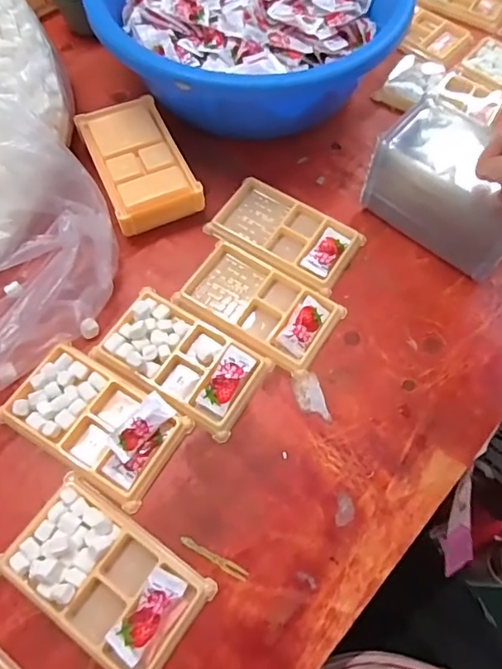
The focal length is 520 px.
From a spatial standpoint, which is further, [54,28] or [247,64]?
[54,28]

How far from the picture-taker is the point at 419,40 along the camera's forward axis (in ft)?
2.025

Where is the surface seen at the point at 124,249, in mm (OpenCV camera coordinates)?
(-121, -83, 503)

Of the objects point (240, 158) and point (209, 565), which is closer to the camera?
point (209, 565)

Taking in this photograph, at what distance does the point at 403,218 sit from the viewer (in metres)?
0.488

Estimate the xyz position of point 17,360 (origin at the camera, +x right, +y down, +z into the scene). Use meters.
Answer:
(-0.195, 0.021, 0.449)

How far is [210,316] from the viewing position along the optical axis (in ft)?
1.525

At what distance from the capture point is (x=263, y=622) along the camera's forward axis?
375 mm

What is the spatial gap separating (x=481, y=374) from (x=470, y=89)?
1.190 ft

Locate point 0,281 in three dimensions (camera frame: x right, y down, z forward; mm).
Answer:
(-227, -49, 481)

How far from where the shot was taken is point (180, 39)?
51.4 centimetres

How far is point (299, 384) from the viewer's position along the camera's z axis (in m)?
0.443

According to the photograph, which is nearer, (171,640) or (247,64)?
(171,640)

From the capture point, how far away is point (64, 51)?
61.9cm

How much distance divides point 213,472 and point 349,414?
11.9cm

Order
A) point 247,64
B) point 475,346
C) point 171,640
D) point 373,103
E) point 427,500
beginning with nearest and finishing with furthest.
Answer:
point 171,640, point 427,500, point 475,346, point 247,64, point 373,103

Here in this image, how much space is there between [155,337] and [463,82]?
1.570 feet

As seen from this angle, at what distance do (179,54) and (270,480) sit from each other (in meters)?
0.412

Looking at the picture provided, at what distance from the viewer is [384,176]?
0.461 m

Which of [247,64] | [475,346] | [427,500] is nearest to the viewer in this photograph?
[427,500]

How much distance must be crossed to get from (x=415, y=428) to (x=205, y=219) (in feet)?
0.920

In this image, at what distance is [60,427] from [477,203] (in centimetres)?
38.2

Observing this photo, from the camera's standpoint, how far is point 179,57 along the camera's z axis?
0.504 metres
